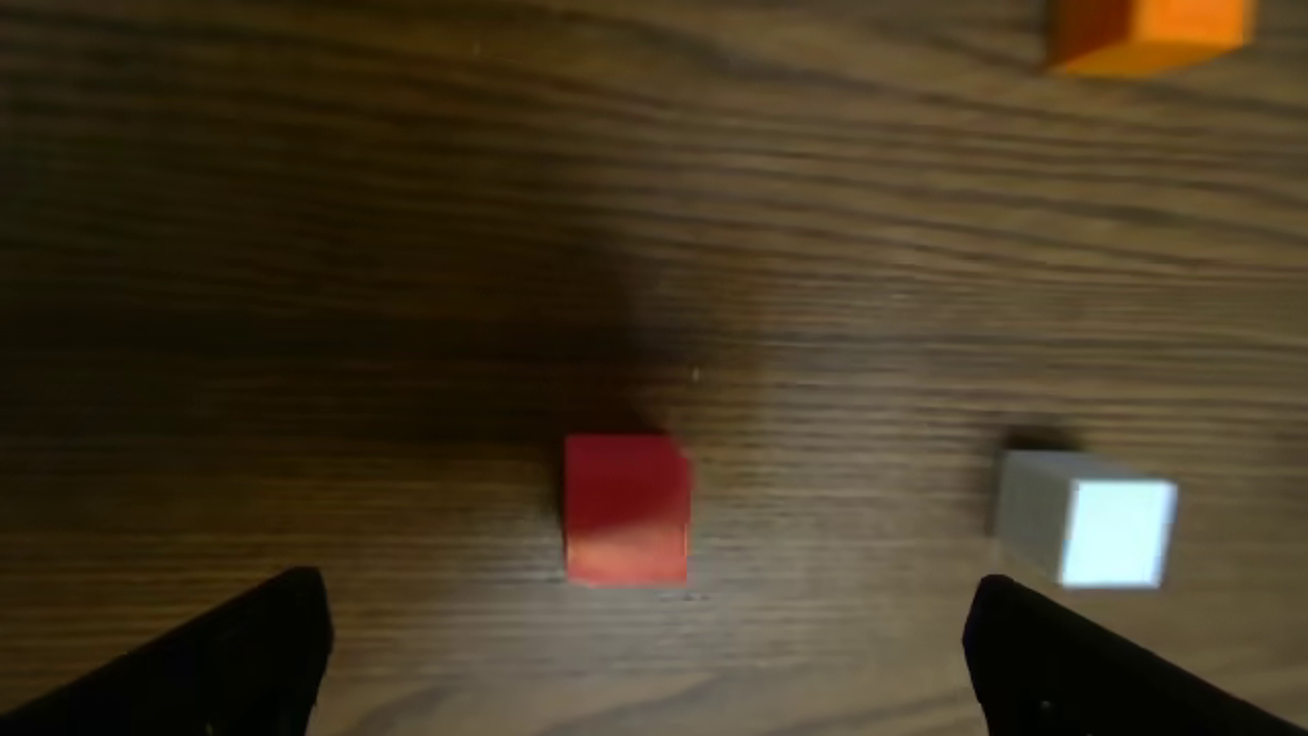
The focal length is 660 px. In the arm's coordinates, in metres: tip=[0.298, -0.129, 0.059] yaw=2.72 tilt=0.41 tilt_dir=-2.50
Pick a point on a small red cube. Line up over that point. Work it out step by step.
Small red cube: pixel (628, 508)
Going straight down, the gripper lands at: (612, 518)
Gap right in the image ≈ 0.003 m
Gap up in the image ≈ 0.003 m
Image right, in the arm's axes = (cos(yaw), sin(yaw)) = (cos(2.72), sin(2.72)) = (-0.912, 0.409)
Image up, in the arm's axes = (-sin(yaw), cos(yaw)) = (-0.409, -0.912)
Move = gap right × image right + gap up × image up = 0.003 × (-0.912, 0.409) + 0.003 × (-0.409, -0.912) = (-0.004, -0.002) m
New position = tip + move = (0.298, -0.129) + (-0.004, -0.002) = (0.294, -0.131) m
Distance to move = √((-0.004)² + (-0.002)²) = 0.004 m
Lined up before moving (within 0.02 m)? 0.004 < 0.02, so yes
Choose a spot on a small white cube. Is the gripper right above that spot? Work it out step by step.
Small white cube: pixel (1084, 520)
Going straight down, the gripper lands at: (612, 518)
Gap right in the image ≈ 0.112 m
Gap up in the image ≈ -0.006 m
Image right, in the arm's axes = (cos(yaw), sin(yaw)) = (cos(2.72), sin(2.72)) = (-0.912, 0.409)
Image up, in the arm's axes = (-sin(yaw), cos(yaw)) = (-0.409, -0.912)
Move = gap right × image right + gap up × image up = 0.112 × (-0.912, 0.409) + (-0.006) × (-0.409, -0.912) = (-0.100, 0.051) m
New position = tip + move = (0.298, -0.129) + (-0.100, 0.051) = (0.198, -0.078) m
Distance to move = √((-0.100)² + 0.051²) = 0.112 m
Lined up (within 0.02 m)? 0.112 ≥ 0.02, so no
